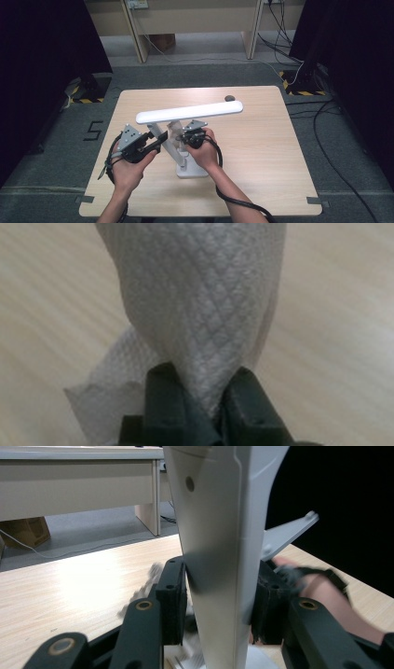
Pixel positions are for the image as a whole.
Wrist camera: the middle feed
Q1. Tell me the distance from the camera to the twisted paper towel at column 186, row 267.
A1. 7.8 cm

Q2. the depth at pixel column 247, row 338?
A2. 8.6 cm

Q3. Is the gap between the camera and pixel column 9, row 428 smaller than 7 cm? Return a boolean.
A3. False

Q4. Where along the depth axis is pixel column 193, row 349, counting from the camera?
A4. 8.4 cm

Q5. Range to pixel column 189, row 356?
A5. 8.5 cm

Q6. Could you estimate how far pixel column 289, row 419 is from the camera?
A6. 18.0 cm

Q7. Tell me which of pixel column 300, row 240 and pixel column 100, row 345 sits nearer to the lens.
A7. Pixel column 100, row 345

